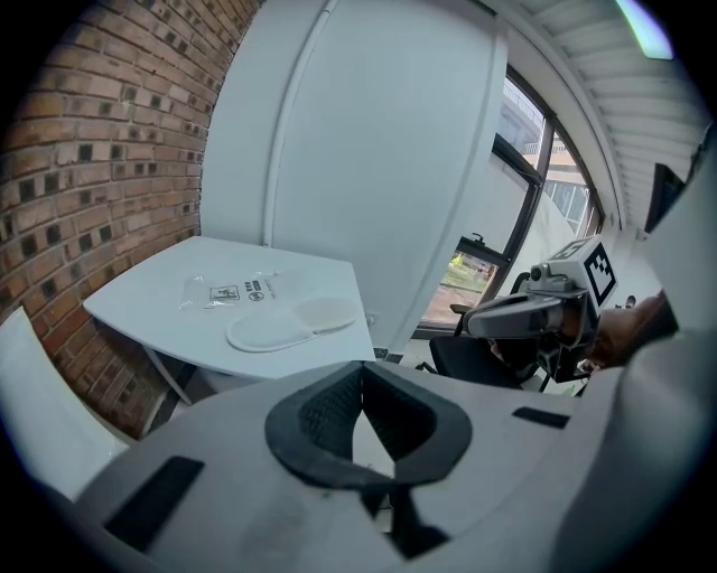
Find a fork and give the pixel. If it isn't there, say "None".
None
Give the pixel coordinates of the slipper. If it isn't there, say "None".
(290, 322)
